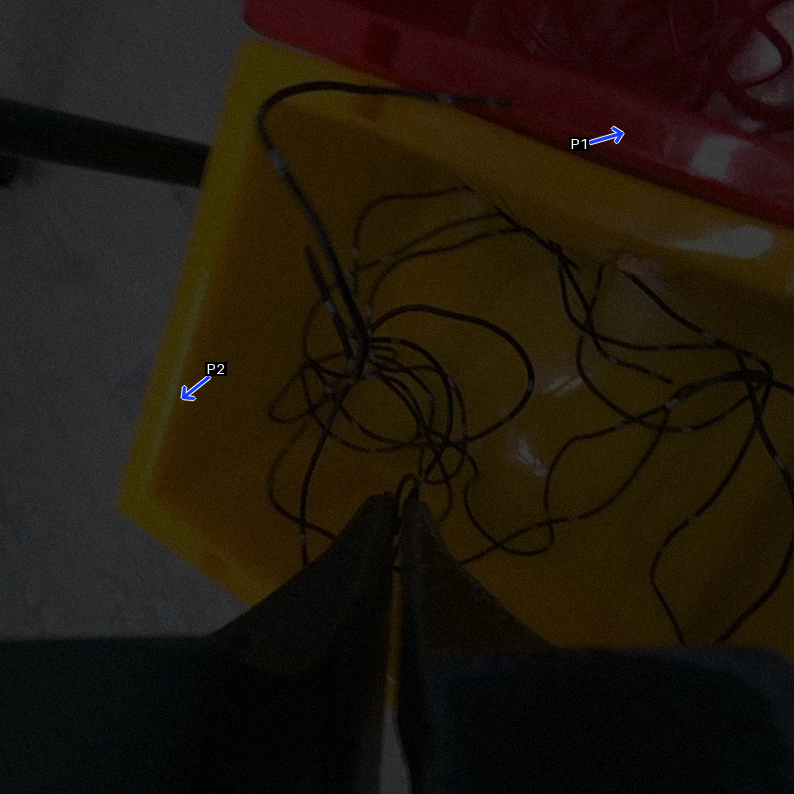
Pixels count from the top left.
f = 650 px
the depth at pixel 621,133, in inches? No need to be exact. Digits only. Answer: 4
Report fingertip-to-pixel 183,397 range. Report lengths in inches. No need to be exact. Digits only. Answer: 2
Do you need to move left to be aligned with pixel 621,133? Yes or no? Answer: No
